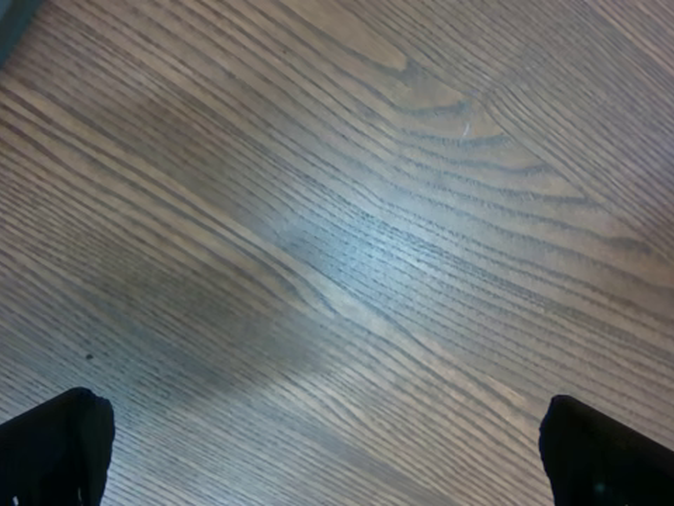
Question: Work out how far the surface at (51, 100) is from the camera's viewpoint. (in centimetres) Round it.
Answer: 21 centimetres

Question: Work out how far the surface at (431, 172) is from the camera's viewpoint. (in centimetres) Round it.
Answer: 25 centimetres

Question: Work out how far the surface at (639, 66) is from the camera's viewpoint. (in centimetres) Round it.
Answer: 27 centimetres

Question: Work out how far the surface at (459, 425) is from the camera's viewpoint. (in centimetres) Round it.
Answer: 26 centimetres

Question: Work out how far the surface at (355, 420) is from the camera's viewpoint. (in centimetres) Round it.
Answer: 25 centimetres

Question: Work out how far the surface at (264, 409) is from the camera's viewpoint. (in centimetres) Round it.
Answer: 24 centimetres

